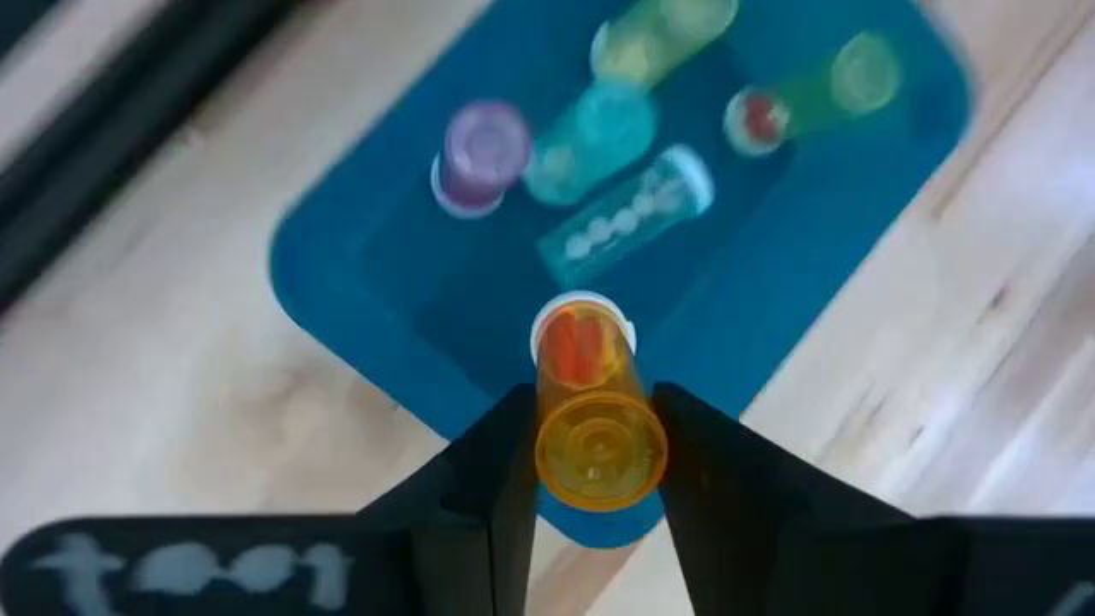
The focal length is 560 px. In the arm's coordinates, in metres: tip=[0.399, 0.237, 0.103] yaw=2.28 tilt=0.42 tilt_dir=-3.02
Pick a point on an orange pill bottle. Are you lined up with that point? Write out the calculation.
Orange pill bottle: at (596, 411)
Spot straight below the gripper: (602, 411)
Offset right in the picture ≈ -0.008 m
Offset up in the picture ≈ 0.004 m
Picture right, in the arm's axes = (cos(yaw), sin(yaw)) = (cos(2.28), sin(2.28)) = (-0.651, 0.759)
Picture up, in the arm's axes = (-sin(yaw), cos(yaw)) = (-0.759, -0.651)
Move = offset right * picture right + offset up * picture up = -0.008 * (-0.651, 0.759) + 0.004 * (-0.759, -0.651) = (0.002, -0.009) m
Target = tip + move = (0.399, 0.237) + (0.002, -0.009) = (0.401, 0.228) m
Length of the move = sqrt(0.002^2 + (-0.009)^2) = 0.009 m
Lined up (within 0.02 m)? 0.009 < 0.02, so yes
